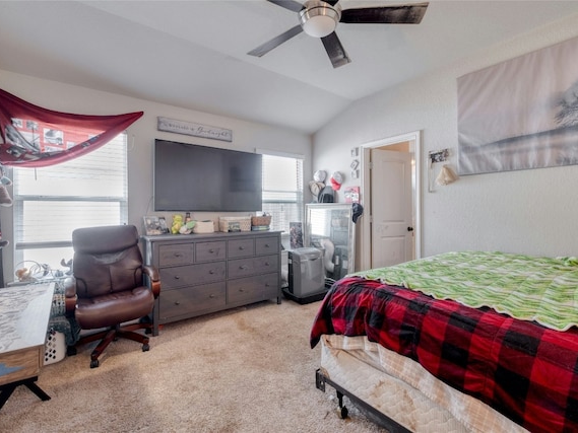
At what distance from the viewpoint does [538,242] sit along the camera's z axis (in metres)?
2.49

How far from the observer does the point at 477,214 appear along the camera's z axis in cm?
285

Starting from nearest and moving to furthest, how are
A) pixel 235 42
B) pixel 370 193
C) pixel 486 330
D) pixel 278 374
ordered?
1. pixel 486 330
2. pixel 278 374
3. pixel 235 42
4. pixel 370 193

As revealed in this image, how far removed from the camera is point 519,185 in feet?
8.50

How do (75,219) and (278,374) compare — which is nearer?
(278,374)

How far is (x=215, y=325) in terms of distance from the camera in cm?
290

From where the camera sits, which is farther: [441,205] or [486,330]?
[441,205]

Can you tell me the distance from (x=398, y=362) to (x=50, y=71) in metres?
3.64

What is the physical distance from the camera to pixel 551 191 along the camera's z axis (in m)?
2.43

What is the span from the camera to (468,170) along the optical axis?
9.46 ft

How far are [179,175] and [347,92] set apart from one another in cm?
249

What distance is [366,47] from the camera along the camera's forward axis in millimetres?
2811

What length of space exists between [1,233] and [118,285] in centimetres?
107

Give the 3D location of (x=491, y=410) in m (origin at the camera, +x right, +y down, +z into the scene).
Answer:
(0.77, 0.74, 1.07)

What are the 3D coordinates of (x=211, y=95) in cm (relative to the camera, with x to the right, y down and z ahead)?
(-93, -145, 329)

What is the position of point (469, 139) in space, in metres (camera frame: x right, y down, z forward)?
(1.87, -0.80, 2.87)

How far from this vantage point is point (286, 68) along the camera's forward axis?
3.14 meters

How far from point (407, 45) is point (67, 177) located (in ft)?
12.1

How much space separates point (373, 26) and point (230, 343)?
3.18m

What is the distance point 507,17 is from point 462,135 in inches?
39.7

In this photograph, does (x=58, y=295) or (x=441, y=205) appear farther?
(x=441, y=205)

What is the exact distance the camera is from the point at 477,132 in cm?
281

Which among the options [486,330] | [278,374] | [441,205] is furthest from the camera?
[441,205]
